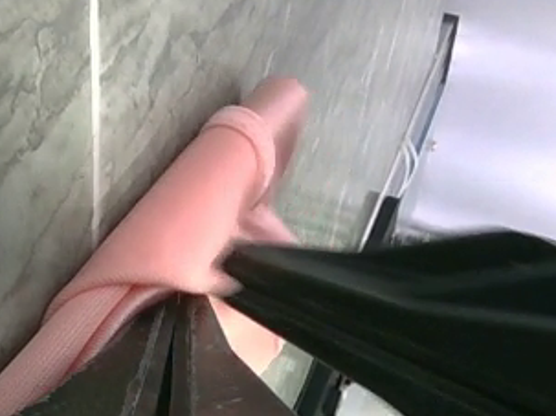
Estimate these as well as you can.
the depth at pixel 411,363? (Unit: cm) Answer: 14.0
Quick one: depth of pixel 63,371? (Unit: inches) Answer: 4.2
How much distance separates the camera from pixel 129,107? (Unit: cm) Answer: 12.3
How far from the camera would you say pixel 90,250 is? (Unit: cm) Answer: 12.4
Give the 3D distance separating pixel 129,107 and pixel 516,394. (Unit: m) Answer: 0.085
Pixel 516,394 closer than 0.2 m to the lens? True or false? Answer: true
